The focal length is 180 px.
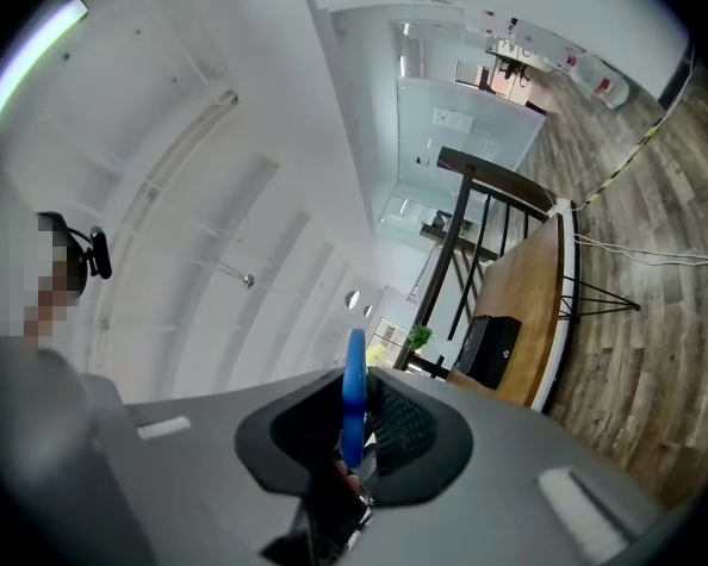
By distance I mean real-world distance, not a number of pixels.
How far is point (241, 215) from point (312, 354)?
17.631ft

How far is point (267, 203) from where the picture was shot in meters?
2.876

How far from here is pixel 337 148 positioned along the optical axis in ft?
5.810

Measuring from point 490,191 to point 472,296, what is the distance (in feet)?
5.443

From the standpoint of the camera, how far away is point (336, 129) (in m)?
1.510

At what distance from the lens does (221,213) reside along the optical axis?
2193 mm

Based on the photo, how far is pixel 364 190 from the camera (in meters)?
2.461

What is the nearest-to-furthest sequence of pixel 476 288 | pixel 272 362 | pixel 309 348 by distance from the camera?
pixel 476 288
pixel 272 362
pixel 309 348

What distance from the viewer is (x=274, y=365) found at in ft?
15.785

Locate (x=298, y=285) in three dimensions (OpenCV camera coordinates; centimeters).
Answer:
(-145.1, 6.2, 461.8)

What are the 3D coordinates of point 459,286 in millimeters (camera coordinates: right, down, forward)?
(1596, 55, 2493)

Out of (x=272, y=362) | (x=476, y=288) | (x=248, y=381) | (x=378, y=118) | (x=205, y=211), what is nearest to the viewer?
(x=205, y=211)

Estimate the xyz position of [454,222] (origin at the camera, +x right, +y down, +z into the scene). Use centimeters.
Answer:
(73.9, -44.9, 118.5)

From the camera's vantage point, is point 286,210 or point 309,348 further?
point 309,348

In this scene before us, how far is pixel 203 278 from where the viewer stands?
2.256 meters

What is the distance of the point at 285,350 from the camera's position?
505.2cm

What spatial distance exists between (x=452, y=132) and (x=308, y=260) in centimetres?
426.3

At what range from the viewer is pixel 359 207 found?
9.158 ft

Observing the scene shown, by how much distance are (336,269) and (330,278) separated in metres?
0.355

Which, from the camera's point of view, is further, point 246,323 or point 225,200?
point 246,323

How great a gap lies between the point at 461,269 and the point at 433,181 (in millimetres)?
2628

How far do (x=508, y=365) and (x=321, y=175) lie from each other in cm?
285.4

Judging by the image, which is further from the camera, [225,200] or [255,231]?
[255,231]
